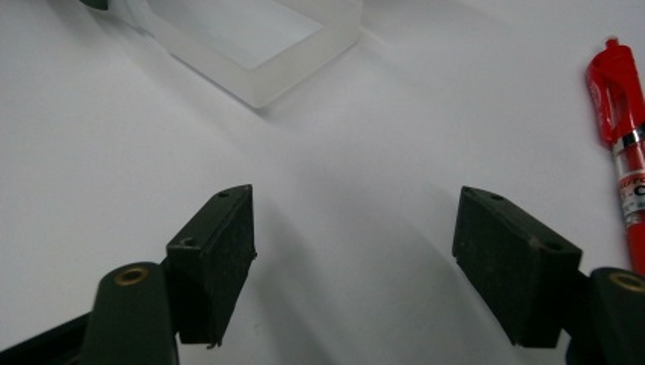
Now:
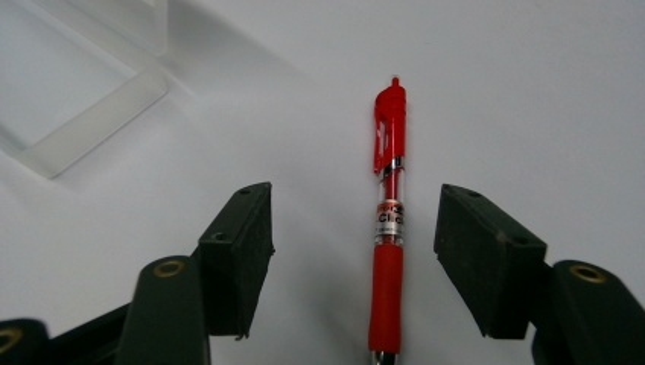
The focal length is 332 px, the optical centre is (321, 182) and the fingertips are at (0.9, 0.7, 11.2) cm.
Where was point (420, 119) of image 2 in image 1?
out of view
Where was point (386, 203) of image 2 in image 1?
[639, 174]
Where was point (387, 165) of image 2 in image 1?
[626, 133]
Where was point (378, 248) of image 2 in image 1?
[634, 228]
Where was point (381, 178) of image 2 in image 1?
[620, 148]
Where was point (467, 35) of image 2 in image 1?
out of view
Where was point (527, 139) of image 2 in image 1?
out of view
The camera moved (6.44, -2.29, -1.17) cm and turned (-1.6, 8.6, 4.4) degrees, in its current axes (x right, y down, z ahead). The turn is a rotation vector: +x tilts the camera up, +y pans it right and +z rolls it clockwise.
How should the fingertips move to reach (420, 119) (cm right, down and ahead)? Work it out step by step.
Match in image 1: out of view, so can't triangulate
Depth by eye ≈ 17.6 cm
Right of the camera = (x − centre x) × depth ÷ focal length = (420 − 321) × 17.6 ÷ 332 = 5.2 cm
Down from the camera = (y − centre y) × depth ÷ focal length = (119 − 182) × 17.6 ÷ 332 = -3.3 cm
From the fingertips = (right, down, depth) − fingertips = (5.2, -3.3, 17.6) − (0.9, 0.7, 11.2) = (4.3, -4.0, 6.4) cm
Between the fingers? no
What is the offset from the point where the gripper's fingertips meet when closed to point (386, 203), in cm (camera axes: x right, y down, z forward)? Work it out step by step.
Match in image 1: (639, 174)
Lens distortion: small
Corrected for the turn = (639, 174) rotated by (1.6, -8.6, -4.4) degrees = (554, 146)
Disparity in x = 554 − 386 = 168 px
Pixels from centre = 554 − 321 = 233 px
Depth = (focal length × move right − pixels from centre × move ahead) ÷ disparity = (332 × 6.44 − 233 × (-1.17)) ÷ 168 = (2138.08 − (-272.61)) ÷ 168 = 2410.69 ÷ 168 = 14.3 cm
Right of the camera = (x − centre x) × depth ÷ focal length = (386 − 321) × 14.3 ÷ 332 = 2.8 cm
Down from the camera = (y − centre y) × depth ÷ focal length = (203 − 182) × 14.3 ÷ 332 = 0.9 cm
From the fingertips = (right, down, depth) − fingertips = (2.8, 0.9, 14.3) − (0.9, 0.7, 11.2) = (1.9, 0.2, 3.1) cm
Between the fingers? no
